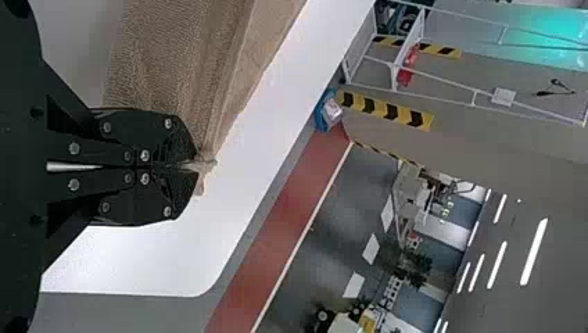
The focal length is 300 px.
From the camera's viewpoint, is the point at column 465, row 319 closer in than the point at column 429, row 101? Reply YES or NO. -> NO
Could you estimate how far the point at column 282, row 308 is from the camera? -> 10.9 feet
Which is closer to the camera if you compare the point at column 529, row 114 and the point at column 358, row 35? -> The point at column 529, row 114
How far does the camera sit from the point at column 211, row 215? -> 1.5 feet
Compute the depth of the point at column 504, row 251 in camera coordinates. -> 24.0 feet
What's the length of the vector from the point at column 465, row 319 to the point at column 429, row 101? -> 27.2 feet
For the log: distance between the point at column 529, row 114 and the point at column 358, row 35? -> 4.3 feet
